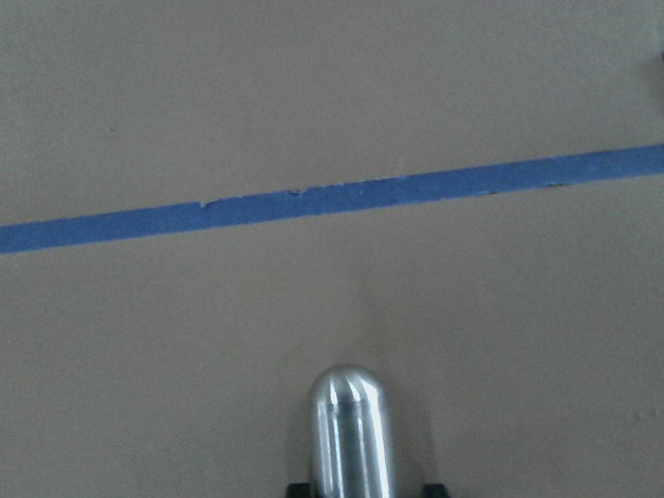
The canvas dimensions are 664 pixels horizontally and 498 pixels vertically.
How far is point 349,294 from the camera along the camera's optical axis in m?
0.163

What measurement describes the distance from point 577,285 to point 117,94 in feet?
0.563

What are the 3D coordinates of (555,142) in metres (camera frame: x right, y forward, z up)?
(0.076, 0.164, 0.037)

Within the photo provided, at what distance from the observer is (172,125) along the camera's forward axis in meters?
0.170

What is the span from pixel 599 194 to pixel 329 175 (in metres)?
0.091

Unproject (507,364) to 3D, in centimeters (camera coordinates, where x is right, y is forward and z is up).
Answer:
(5.8, 15.9, -3.7)

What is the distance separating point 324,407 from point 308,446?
0.016 meters

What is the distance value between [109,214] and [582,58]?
0.565 ft

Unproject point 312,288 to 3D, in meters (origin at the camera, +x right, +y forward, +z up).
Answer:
(-0.007, 0.163, -0.013)

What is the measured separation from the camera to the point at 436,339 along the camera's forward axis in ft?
0.526

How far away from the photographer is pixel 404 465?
0.157m

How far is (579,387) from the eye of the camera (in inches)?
6.19

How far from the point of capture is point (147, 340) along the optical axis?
0.540 feet

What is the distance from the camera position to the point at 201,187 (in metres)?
0.168

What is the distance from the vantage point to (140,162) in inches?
6.66

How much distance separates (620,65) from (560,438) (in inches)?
5.00

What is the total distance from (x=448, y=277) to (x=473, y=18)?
0.298 ft

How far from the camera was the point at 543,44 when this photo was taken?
0.546 ft
